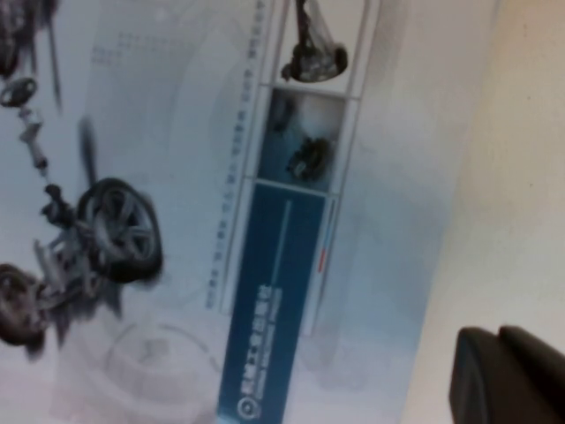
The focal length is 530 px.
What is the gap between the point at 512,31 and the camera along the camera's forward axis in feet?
0.51

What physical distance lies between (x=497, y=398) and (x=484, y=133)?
0.10 m

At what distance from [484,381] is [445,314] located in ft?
0.25

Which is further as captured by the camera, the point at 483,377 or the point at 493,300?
the point at 493,300

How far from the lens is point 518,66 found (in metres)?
0.15

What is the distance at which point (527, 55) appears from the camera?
0.505ft

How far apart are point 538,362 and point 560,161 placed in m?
0.08

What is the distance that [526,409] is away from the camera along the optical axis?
0.08 m

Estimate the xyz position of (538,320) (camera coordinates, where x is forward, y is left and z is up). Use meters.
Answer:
(0.160, -0.076, -0.029)

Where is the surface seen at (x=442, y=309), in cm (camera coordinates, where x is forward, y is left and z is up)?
(16.7, -5.0, -2.7)

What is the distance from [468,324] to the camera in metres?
0.17

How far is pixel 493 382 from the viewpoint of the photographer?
90mm

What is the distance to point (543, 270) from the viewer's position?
158 mm

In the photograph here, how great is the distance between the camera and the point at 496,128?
158 mm

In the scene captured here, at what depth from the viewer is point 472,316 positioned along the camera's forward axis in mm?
165

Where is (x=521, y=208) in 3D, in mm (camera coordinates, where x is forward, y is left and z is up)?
(158, -70, 4)

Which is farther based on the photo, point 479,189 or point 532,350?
point 479,189

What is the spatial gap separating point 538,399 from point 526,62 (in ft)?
0.35

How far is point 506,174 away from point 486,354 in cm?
7.5

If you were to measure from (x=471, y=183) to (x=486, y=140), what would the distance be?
0.043ft

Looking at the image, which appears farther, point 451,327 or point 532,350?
point 451,327
